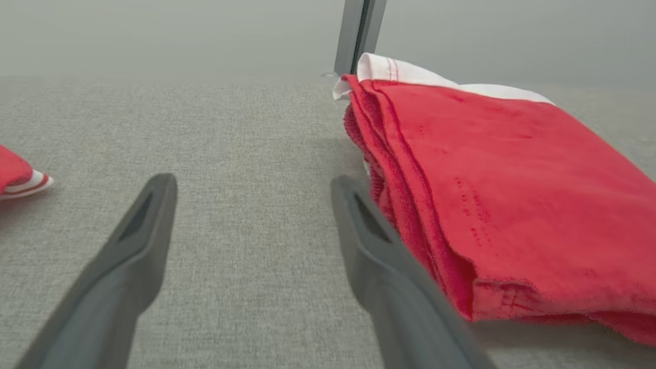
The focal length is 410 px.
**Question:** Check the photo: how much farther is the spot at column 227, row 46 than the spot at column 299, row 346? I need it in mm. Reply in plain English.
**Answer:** Around 453 mm deeper.

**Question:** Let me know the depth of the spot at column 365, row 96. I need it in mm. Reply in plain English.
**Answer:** I'd say 222 mm.

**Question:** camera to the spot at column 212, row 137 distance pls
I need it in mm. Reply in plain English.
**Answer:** Roughly 278 mm from the viewpoint.

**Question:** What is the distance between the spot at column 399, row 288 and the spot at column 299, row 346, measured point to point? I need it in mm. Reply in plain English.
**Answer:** I get 110 mm.

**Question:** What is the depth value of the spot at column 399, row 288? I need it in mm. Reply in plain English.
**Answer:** I'd estimate 77 mm.

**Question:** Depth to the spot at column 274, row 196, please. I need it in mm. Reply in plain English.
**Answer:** The spot at column 274, row 196 sits about 237 mm away.

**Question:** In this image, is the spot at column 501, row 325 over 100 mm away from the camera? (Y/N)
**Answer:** Y

